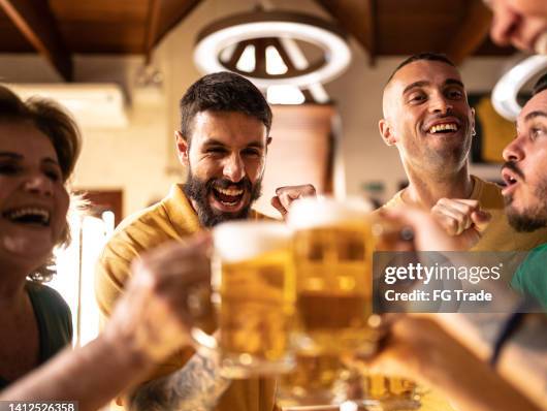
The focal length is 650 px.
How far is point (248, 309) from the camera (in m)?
0.613
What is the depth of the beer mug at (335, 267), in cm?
63.2
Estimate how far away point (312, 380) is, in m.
0.695
